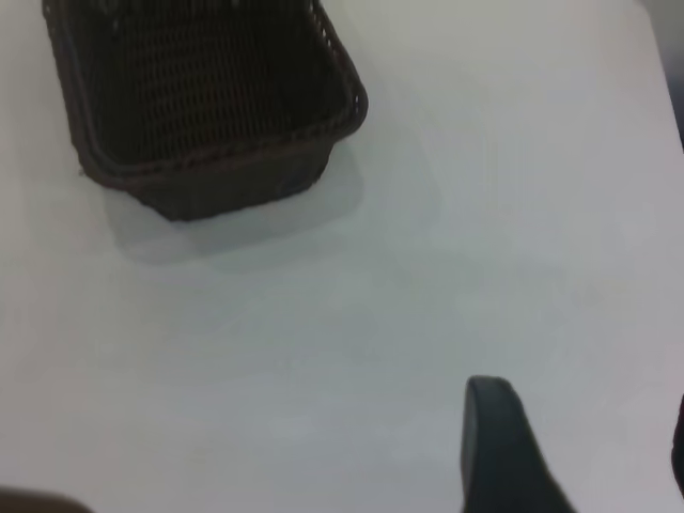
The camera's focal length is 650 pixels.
Question: Say the depth of the point at (512, 148).
Answer: approx. 58.4 centimeters

Question: Depth of the black basket located at (213, 172) from the viewer?
Answer: approx. 40.9 centimeters

Question: Which is closest to the camera between the point at (280, 64) and the point at (568, 352)?
Answer: the point at (568, 352)

Question: What's the depth to the point at (416, 72)?
Answer: approx. 62.3 centimeters

Question: camera to the point at (169, 135) distance pls
Answer: approx. 54.3 centimeters

Question: Let me know the depth of the point at (275, 142).
Answer: approx. 42.5 centimeters

Question: distance the point at (275, 142) and the black basket located at (213, 172)
Answer: approx. 4.6 centimeters

Question: How far into the scene is the point at (496, 290), counting from the camera?
Answer: approx. 50.8 centimeters

